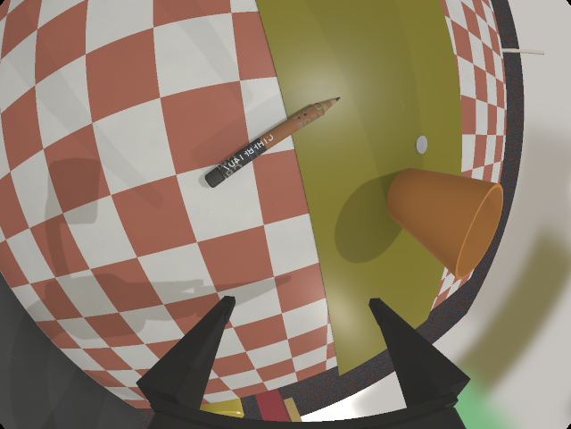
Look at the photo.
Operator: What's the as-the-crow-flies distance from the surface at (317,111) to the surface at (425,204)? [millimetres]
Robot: 117 millimetres.
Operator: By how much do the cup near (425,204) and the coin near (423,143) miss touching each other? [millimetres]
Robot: 18 millimetres.
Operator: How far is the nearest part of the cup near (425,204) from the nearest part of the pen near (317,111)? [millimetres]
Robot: 102 millimetres.
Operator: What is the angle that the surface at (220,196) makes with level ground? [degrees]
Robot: 0°.
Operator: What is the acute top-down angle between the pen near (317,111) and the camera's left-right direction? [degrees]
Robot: 31°.
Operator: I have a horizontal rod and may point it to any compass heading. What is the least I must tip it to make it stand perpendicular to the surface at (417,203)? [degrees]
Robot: 8°.
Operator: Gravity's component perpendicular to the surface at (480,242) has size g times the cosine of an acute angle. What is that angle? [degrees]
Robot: 82°.
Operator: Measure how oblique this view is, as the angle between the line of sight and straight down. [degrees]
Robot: 29°.
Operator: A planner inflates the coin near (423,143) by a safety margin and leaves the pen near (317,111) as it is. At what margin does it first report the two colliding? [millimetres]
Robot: 108 millimetres.
